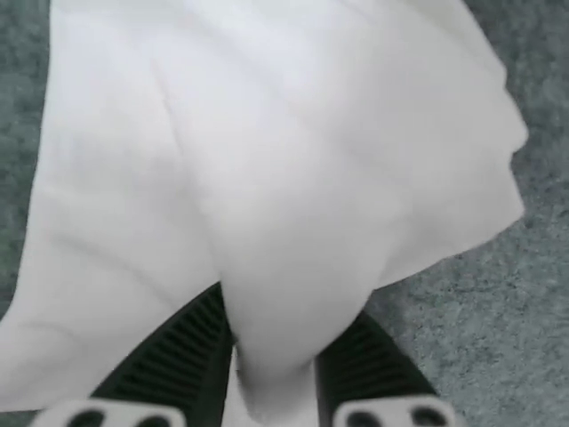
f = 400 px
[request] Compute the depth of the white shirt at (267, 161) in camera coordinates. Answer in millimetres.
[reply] 130 millimetres
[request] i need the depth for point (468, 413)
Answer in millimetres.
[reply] 206 millimetres
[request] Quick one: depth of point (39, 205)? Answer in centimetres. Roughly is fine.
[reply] 13 centimetres
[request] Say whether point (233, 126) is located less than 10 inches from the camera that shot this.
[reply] yep
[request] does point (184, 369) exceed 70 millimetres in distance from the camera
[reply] yep
